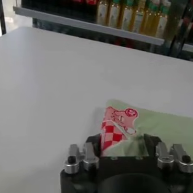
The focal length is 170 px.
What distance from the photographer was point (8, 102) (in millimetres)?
270

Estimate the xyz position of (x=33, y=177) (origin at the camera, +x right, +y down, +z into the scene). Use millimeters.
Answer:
(-66, 84, 186)

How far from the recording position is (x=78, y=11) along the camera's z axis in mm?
1014

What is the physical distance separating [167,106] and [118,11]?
2.702 feet

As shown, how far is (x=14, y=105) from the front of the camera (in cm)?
26.9

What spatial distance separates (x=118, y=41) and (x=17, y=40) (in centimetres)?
85.1

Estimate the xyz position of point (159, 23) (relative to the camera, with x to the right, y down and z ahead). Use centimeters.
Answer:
(37.6, -43.0, 99.7)

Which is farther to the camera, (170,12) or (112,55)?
(170,12)

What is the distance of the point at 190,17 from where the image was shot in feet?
2.828

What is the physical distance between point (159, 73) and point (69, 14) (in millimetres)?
777

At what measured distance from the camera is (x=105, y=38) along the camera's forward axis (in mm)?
1268

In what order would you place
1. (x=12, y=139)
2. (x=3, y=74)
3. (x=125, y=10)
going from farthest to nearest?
(x=125, y=10) → (x=3, y=74) → (x=12, y=139)

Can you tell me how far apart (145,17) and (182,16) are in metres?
0.206

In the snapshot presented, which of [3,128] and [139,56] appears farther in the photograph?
[139,56]

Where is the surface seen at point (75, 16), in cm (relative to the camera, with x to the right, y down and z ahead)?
(-11.7, -46.4, 102.5)

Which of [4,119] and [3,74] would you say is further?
[3,74]

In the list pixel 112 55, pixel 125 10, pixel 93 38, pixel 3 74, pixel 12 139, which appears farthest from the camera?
pixel 93 38

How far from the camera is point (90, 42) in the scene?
0.533 m

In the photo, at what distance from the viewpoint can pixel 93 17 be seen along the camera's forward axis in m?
1.027

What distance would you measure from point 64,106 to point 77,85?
68mm

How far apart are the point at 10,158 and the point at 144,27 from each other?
1029 millimetres

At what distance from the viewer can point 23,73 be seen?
342 mm

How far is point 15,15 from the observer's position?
156.8 cm
